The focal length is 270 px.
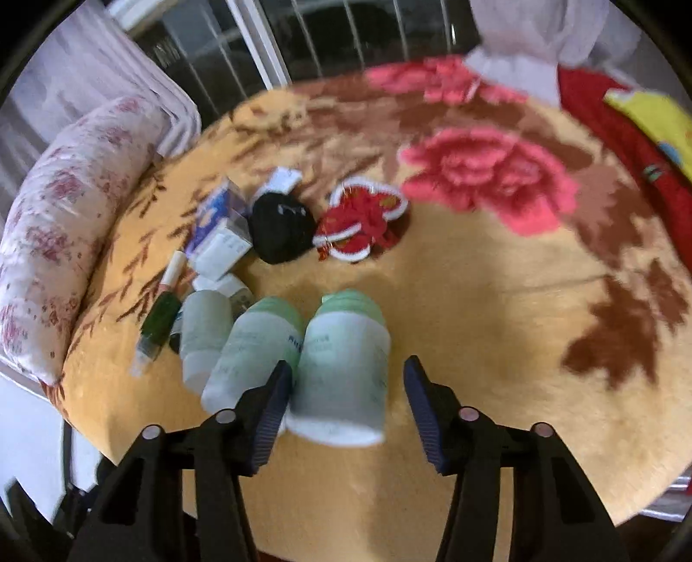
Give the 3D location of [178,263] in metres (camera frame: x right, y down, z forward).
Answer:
(-0.195, -0.041, 0.259)

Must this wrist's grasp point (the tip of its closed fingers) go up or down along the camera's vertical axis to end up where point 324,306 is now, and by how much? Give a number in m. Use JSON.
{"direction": "up", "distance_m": 0.033}

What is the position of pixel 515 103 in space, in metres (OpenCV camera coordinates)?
(0.267, -0.313, 0.271)

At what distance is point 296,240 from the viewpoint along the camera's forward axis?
0.207m

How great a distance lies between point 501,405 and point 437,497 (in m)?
0.060

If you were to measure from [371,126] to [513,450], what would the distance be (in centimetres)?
38.4

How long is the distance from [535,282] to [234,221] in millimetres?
241

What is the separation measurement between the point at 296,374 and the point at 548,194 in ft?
0.924

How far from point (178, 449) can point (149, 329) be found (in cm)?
17.9

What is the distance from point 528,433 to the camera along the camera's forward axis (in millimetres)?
65

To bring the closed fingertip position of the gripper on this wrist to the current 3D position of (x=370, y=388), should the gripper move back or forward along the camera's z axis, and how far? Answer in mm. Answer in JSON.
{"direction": "back", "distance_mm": 20}

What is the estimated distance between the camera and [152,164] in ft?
1.564

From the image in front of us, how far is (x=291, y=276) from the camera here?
22.4 centimetres

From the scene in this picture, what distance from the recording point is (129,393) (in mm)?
177

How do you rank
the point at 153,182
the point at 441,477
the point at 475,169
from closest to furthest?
1. the point at 441,477
2. the point at 475,169
3. the point at 153,182

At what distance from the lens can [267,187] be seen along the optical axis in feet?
0.874

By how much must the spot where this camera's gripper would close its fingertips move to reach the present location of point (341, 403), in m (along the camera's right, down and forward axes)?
(-0.004, 0.005, -0.028)

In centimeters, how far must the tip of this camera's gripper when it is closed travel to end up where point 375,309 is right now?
3.7

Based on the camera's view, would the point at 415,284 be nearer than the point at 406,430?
No

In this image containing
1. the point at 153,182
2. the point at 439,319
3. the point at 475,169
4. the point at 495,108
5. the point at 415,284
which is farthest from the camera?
the point at 153,182

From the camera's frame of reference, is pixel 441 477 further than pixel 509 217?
No

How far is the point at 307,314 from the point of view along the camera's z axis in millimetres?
200

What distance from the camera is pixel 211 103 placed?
0.537 m

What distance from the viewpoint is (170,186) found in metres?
0.396

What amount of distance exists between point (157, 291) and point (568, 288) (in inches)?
15.94

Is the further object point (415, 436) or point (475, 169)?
point (475, 169)

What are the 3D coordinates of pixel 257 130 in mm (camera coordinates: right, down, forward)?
(-163, -302, 384)
